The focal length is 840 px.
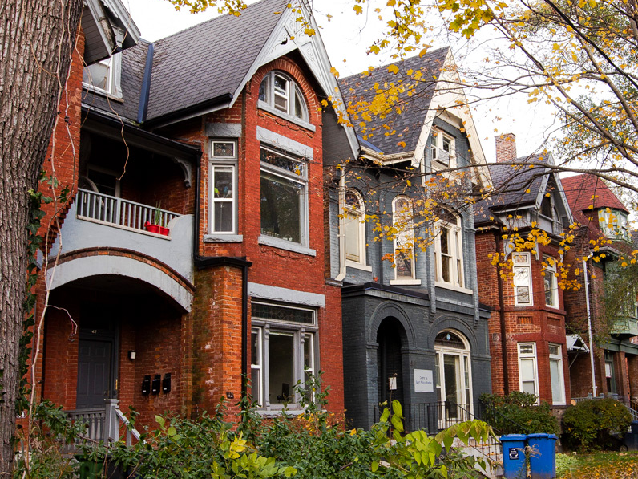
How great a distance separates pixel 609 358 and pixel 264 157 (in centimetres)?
2200

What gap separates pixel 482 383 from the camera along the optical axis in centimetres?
2462

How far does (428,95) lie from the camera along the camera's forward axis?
76.4 ft

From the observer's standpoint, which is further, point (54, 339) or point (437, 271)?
point (437, 271)

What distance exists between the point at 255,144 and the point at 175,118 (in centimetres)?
169

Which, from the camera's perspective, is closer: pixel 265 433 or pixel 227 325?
pixel 265 433

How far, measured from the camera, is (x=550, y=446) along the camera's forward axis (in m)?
15.1

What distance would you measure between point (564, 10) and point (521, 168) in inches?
106

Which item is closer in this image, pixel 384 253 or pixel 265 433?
pixel 265 433

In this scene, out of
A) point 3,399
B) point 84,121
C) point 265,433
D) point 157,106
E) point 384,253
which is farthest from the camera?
point 384,253

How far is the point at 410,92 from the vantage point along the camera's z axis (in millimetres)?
12799

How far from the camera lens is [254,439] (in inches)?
256

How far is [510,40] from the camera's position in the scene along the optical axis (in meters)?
12.4

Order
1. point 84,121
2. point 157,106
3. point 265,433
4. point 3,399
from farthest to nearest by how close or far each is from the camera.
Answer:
1. point 157,106
2. point 84,121
3. point 265,433
4. point 3,399

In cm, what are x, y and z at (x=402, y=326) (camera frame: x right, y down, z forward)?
(222, 225, 2177)

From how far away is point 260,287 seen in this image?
17.7 m

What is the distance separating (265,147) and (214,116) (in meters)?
1.33

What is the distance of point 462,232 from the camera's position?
25359 mm

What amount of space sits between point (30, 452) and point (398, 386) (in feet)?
59.2

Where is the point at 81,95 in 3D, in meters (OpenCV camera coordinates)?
(-4.06, -2.51, 15.28)

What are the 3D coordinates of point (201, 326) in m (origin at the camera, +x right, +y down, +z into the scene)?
(-2.23, 1.71, 16.90)

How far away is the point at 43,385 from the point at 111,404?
2.00 metres

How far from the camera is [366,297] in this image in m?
20.7
